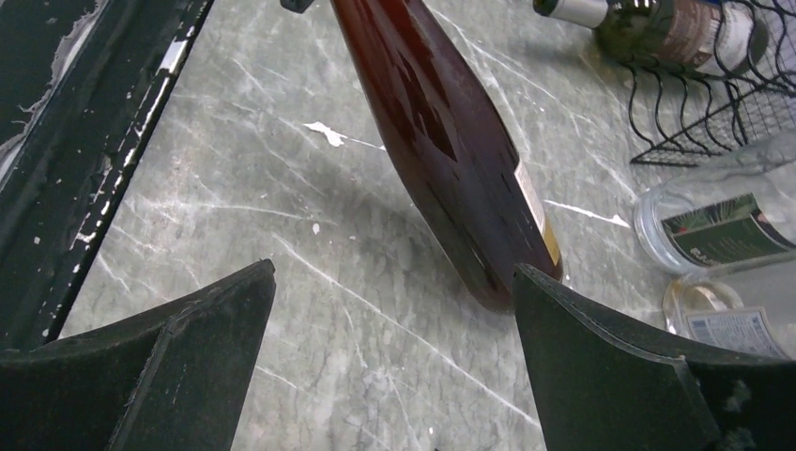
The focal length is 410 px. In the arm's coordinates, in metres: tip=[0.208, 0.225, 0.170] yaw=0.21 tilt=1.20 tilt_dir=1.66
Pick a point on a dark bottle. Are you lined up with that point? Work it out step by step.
Dark bottle: pixel (454, 157)
Spot straight below the gripper: (331, 314)
Error right in the image ≈ 0.050 m
Error up in the image ≈ 0.078 m
Image right, in the arm's axes = (cos(yaw), sin(yaw)) = (cos(0.21), sin(0.21)) = (0.978, 0.208)
Image up, in the arm's axes = (-sin(yaw), cos(yaw)) = (-0.208, 0.978)
Move = error right × image right + error up × image up = 0.050 × (0.978, 0.208) + 0.078 × (-0.208, 0.978) = (0.033, 0.087) m
Goal = tip + move = (0.208, 0.225) + (0.033, 0.087) = (0.241, 0.312) m
Length of the move = √(0.033² + 0.087²) = 0.093 m
Lined up (within 0.02 m)? 0.093 ≥ 0.02, so no
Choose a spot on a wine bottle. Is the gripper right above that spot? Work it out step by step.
Wine bottle: pixel (714, 218)
Spot straight below the gripper: (331, 314)
Error right in the image ≈ 0.298 m
Error up in the image ≈ 0.078 m
Image right, in the arm's axes = (cos(yaw), sin(yaw)) = (cos(0.21), sin(0.21)) = (0.978, 0.208)
Image up, in the arm's axes = (-sin(yaw), cos(yaw)) = (-0.208, 0.978)
Move = error right × image right + error up × image up = 0.298 × (0.978, 0.208) + 0.078 × (-0.208, 0.978) = (0.275, 0.138) m
Goal = tip + move = (0.208, 0.225) + (0.275, 0.138) = (0.483, 0.363) m
Length of the move = √(0.275² + 0.138²) = 0.308 m
Lined up (within 0.02 m)? 0.308 ≥ 0.02, so no
